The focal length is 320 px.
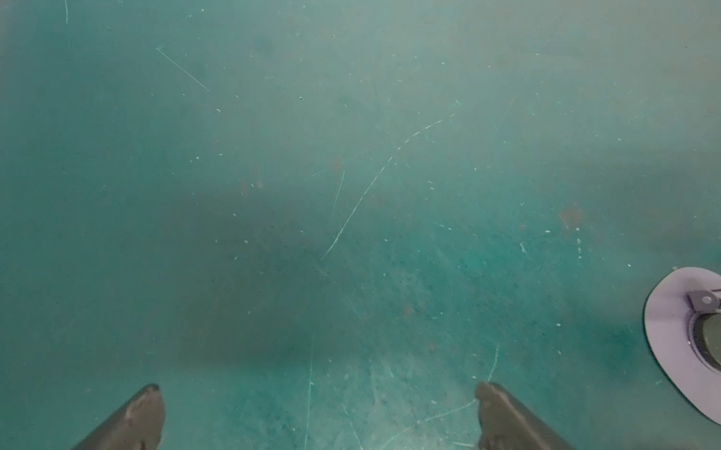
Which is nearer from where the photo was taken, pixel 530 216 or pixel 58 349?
pixel 58 349

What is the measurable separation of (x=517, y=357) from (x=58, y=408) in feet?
0.824

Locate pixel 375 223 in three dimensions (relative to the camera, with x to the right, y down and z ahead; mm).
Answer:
(8, -1, 210)

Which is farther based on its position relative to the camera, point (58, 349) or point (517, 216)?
point (517, 216)

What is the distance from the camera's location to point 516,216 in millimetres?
230

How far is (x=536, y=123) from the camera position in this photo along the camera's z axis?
258mm

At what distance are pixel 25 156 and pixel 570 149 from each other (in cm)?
37.4

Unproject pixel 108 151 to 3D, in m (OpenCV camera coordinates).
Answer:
(-0.166, -0.045, 0.192)

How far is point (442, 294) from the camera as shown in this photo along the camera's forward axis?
0.203 m

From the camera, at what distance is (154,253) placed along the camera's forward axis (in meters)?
0.179

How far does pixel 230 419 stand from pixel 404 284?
0.392 feet

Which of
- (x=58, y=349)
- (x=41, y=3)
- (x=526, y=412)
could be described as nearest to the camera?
(x=526, y=412)

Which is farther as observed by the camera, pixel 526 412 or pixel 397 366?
pixel 397 366

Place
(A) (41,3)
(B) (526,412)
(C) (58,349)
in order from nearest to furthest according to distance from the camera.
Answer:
(B) (526,412)
(C) (58,349)
(A) (41,3)

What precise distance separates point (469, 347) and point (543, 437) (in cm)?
12.4

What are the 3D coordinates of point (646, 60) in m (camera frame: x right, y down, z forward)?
(0.233, -0.128, 0.298)

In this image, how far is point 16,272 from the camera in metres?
0.161

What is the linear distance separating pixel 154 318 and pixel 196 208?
6.5 centimetres

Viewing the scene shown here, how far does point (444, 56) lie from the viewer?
264 mm

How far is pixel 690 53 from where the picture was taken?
30.8cm

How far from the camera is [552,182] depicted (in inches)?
9.57

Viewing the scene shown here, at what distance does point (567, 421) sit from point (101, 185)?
0.999 feet

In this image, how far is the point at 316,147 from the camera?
22.0 cm
